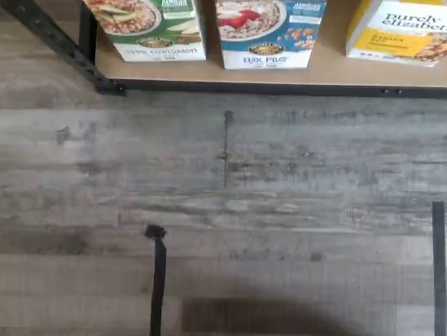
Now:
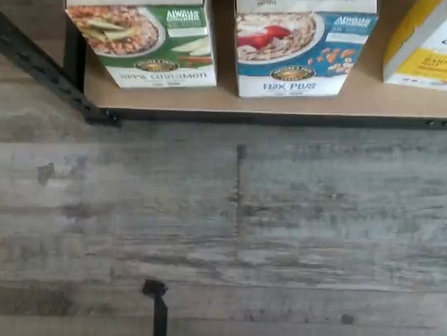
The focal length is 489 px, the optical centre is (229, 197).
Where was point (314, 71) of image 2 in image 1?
[283, 47]
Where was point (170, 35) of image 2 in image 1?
[165, 17]
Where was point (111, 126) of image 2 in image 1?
[117, 95]
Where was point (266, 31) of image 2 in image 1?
[241, 14]
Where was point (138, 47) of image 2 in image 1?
[139, 27]
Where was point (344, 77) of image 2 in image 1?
[309, 52]
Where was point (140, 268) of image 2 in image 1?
[143, 215]
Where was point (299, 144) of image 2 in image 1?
[277, 111]
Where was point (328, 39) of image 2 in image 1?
[291, 20]
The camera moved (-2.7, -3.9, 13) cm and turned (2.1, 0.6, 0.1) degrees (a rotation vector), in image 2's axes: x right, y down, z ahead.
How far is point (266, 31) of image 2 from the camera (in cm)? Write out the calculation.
Match in image 1: (241, 14)
Lens distortion: small
Corrected for the turn = (241, 14) rotated by (-2.1, -0.6, -0.1) degrees = (235, 34)
Disparity in x = 235 - 266 = -31 px
Pixels from centre = 235 - 229 = 6 px
Depth = (focal length * move right - pixels from centre * move ahead) / disparity = (489 * (-2.7) - 6 * 13) / (-31) = (-1320.3 - 78) / (-31) = -1398.3 / (-31) = 45.1 cm
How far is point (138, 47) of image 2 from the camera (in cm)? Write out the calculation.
Match in image 1: (139, 27)
Lens distortion: small
Corrected for the turn = (139, 27) rotated by (-2.1, -0.6, -0.1) degrees = (135, 47)
Disparity in x = 135 - 138 = -3 px, too small to triangulate
Depth by eye: about 50.3 cm
